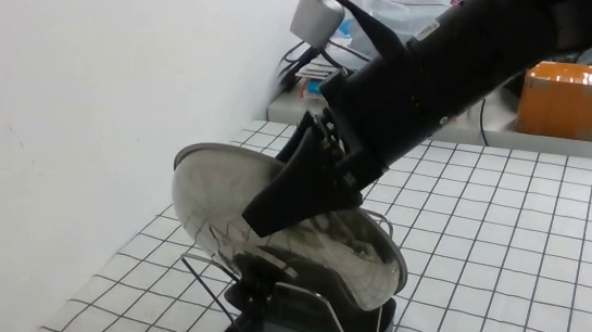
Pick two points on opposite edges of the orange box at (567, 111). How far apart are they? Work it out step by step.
True size ≈ 11.1 cm
Edge pixels: (564, 137), (573, 64)
Size in the image = √((573 − 564)² + (137 − 64)²) = 74 px
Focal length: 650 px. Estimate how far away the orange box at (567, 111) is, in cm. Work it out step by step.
Distance = focal length × true size / size in the image = 650 × 11.1 / 74 = 97.5 cm
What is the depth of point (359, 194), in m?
0.422
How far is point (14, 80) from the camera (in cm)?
60.1
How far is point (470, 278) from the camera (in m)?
0.745
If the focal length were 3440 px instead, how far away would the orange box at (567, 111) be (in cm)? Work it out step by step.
Distance = focal length × true size / size in the image = 3440 × 11.1 / 74 = 516.0 cm
